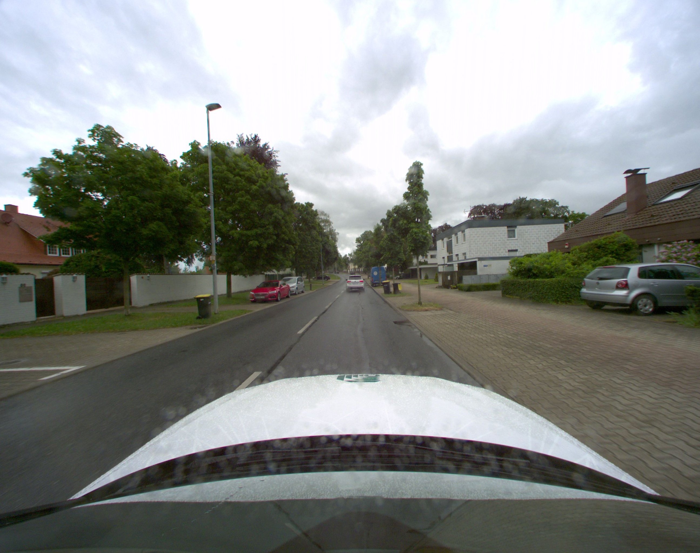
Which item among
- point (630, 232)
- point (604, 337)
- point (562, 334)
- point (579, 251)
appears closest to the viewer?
point (604, 337)

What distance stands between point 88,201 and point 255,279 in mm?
26865

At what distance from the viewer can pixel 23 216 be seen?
26.1m

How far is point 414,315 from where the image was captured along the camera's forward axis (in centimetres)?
960

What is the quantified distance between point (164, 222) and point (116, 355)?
672cm

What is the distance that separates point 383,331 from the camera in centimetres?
727

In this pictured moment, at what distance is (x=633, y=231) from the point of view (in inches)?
479

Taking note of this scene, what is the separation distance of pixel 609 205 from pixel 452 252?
21271 mm

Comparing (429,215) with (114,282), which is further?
(114,282)

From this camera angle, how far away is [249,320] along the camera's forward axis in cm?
977

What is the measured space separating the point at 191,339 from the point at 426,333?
6.05 metres

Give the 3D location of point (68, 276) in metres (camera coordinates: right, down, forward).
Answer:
(-13.65, 0.07, 12.49)

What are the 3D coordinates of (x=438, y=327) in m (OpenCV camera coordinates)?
(2.36, 1.46, 7.37)

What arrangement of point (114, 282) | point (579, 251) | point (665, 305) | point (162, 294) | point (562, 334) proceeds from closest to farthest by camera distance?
point (562, 334)
point (665, 305)
point (579, 251)
point (114, 282)
point (162, 294)

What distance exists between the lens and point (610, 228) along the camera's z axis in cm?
1373

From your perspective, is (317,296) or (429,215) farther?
(317,296)

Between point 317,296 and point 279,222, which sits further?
point 317,296

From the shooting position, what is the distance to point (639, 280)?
23.9 feet

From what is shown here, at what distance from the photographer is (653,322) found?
6293 mm

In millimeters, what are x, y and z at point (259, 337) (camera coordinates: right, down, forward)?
(-2448, 1595, 6729)

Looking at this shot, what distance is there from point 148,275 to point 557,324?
21512 mm

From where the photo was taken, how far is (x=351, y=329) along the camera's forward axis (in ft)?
24.8

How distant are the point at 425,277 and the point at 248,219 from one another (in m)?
32.2
